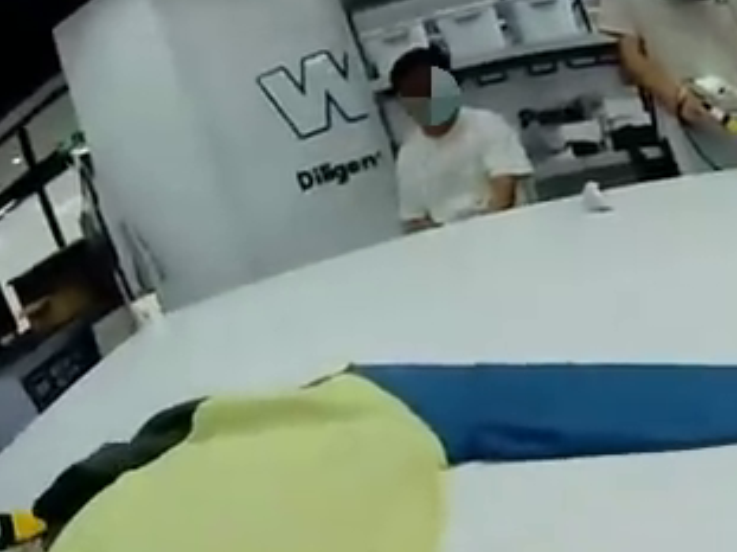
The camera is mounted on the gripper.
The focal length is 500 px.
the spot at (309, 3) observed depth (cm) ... 261.7
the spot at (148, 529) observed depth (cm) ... 36.2
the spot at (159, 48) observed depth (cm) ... 250.5
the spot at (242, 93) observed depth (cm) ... 278.9
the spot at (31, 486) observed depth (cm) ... 53.2
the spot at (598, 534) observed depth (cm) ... 23.4
